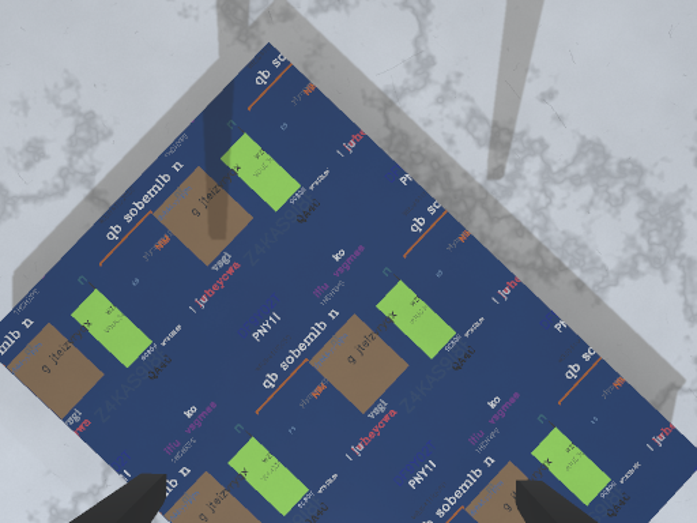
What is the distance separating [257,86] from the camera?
0.176 meters

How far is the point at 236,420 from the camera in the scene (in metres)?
0.175

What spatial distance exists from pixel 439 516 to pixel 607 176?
0.155 meters

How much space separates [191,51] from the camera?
0.194 m

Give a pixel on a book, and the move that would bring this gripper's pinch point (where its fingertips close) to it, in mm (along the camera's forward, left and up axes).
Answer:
[323, 339], offset (49, 8, 33)

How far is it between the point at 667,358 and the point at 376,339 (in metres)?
0.127

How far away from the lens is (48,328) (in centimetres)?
17.5

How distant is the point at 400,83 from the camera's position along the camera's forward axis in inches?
7.69

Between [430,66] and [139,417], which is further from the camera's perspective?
[430,66]

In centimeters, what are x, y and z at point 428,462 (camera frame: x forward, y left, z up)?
(17.6, -3.0, -7.7)

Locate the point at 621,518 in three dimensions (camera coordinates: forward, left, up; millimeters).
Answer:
(177, -105, -98)

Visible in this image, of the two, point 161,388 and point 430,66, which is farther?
point 430,66

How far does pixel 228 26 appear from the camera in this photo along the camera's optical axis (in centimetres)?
19.5

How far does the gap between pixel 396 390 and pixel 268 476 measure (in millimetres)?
58

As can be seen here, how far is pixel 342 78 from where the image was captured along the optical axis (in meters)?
0.195

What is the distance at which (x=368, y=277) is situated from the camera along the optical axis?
17.6 cm
